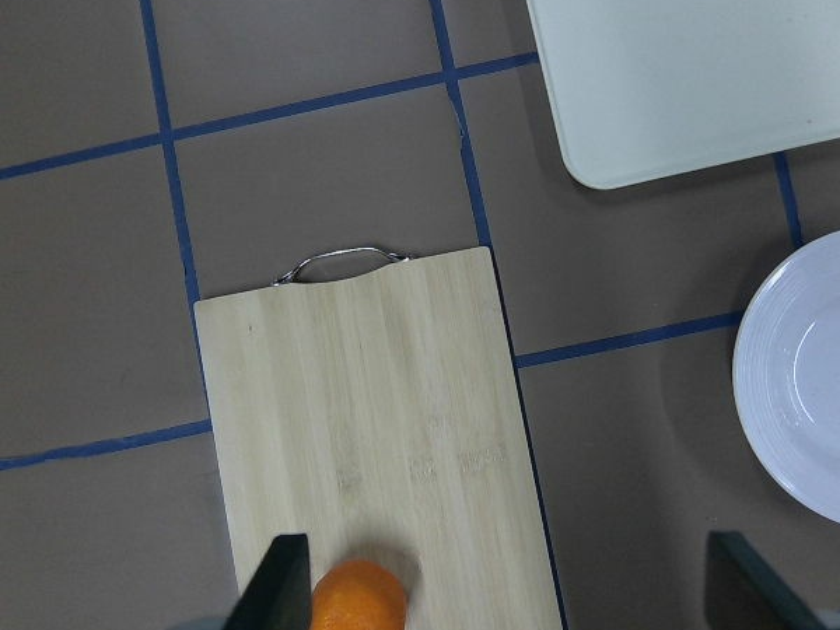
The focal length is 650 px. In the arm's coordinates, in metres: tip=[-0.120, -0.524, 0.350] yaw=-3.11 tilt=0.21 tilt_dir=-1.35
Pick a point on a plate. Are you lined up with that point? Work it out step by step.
Plate: pixel (816, 336)
Going straight down, the gripper lands at: (490, 432)
Offset right in the picture ≈ 0.249 m
Offset up in the picture ≈ 0.069 m
Picture right, in the arm's axes = (cos(yaw), sin(yaw)) = (cos(-3.11), sin(-3.11)) = (-1.000, -0.032)
Picture up, in the arm's axes = (-sin(yaw), cos(yaw)) = (0.032, -1.000)
Move = offset right × picture right + offset up × picture up = 0.249 × (-1.000, -0.032) + 0.069 × (0.032, -1.000) = (-0.247, -0.077) m
Goal = tip + move = (-0.120, -0.524) + (-0.247, -0.077) = (-0.367, -0.601) m
Length of the move = √((-0.247)² + (-0.077)²) = 0.259 m
Lined up (within 0.02 m)? 0.259 ≥ 0.02, so no
